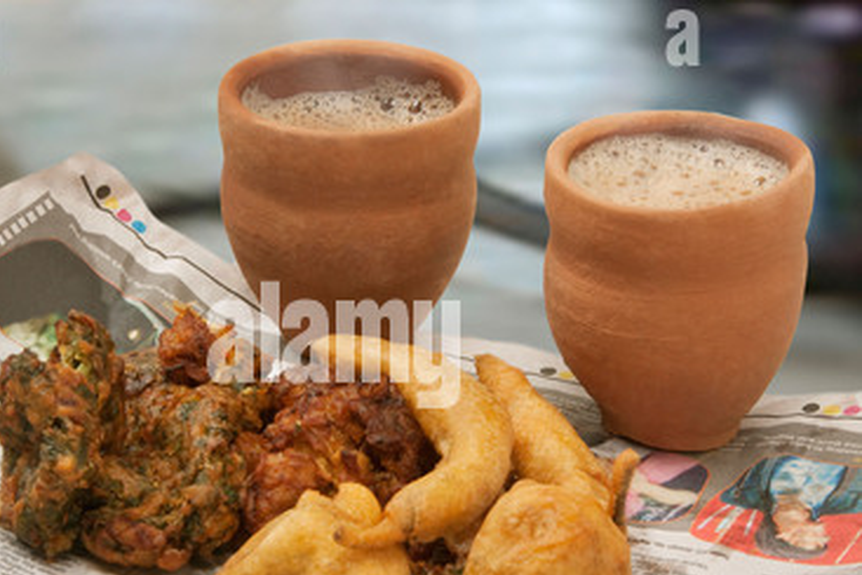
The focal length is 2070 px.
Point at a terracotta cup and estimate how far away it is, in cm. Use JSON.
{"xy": [677, 287], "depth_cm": 54.1}
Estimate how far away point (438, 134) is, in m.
0.573
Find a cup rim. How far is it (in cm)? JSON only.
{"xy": [672, 127], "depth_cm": 57.5}
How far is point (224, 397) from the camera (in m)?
0.540
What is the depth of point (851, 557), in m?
0.520
